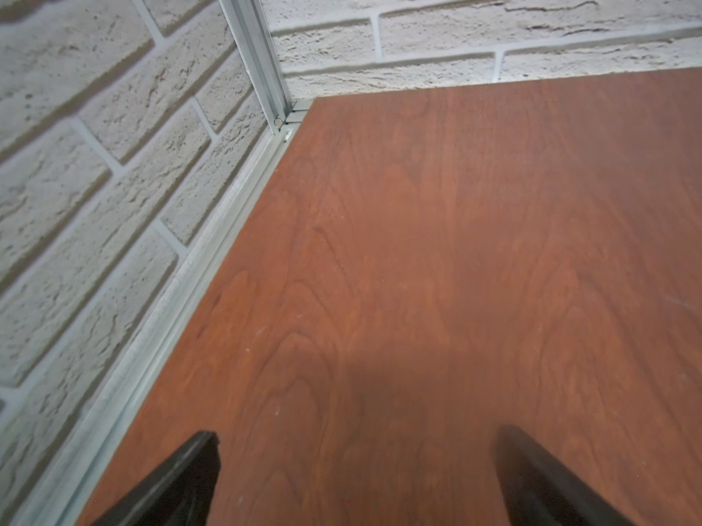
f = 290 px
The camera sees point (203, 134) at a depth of 334 mm.
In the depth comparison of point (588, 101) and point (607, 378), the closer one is point (607, 378).
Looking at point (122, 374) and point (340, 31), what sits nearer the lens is point (122, 374).
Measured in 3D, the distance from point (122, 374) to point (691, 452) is 372 mm.
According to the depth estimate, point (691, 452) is 126 mm from the camera.
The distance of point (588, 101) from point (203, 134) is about 401 mm.
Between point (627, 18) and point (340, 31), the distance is 304 mm.
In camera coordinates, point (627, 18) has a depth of 291 mm.
